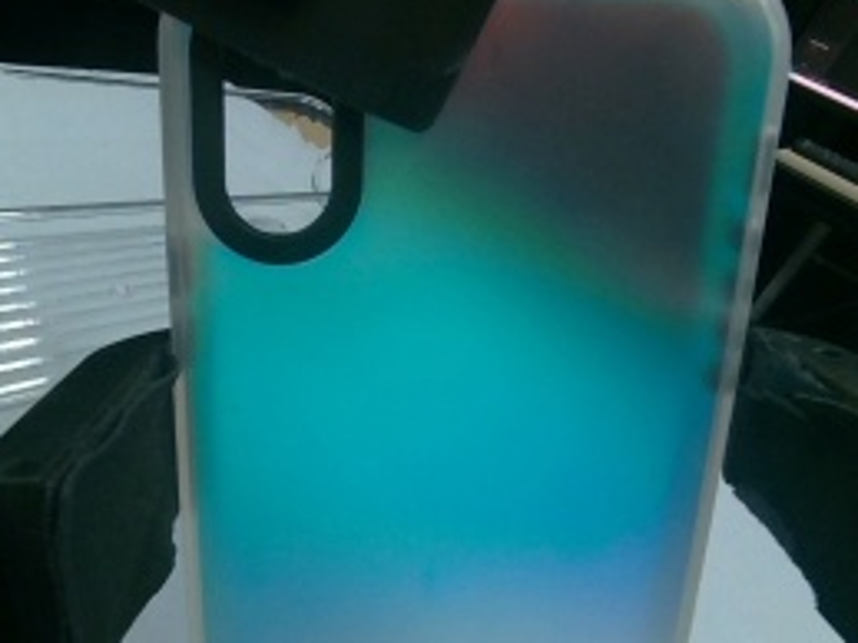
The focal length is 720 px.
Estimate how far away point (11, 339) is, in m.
0.254
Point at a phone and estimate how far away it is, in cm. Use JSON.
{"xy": [458, 352], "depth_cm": 8.8}
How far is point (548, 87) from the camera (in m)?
0.079
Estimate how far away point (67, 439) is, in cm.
6.6
